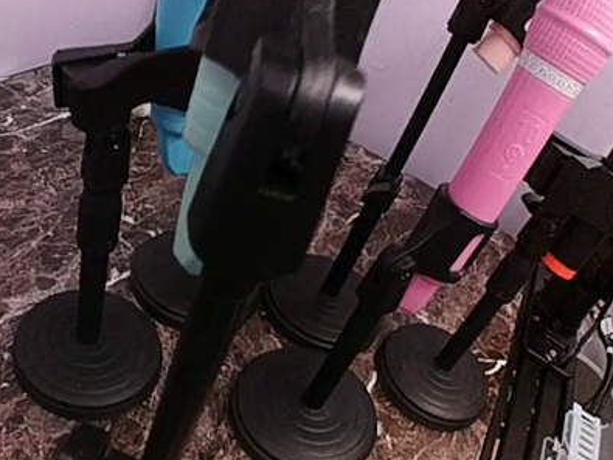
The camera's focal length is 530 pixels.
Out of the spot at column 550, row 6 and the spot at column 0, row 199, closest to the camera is the spot at column 550, row 6.
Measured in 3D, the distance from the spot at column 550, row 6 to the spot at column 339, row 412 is 292 millimetres.
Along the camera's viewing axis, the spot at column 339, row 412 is 365 millimetres out.
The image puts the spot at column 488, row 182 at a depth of 273 millimetres.
